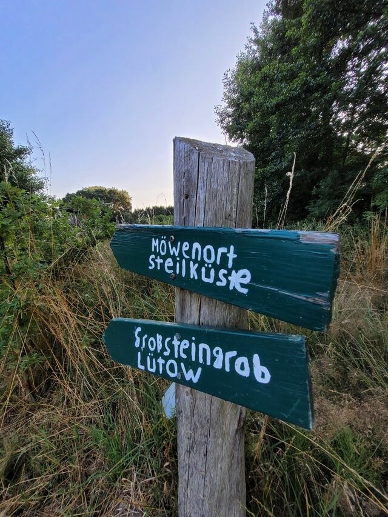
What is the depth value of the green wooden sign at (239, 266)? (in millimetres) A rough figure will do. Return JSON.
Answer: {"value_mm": 564}
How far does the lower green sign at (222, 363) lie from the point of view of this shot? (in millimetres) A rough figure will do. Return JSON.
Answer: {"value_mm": 593}
